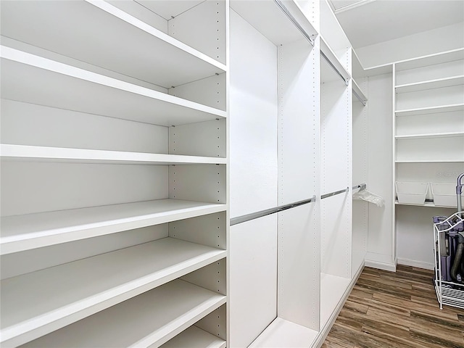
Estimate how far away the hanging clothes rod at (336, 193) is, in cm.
237.1
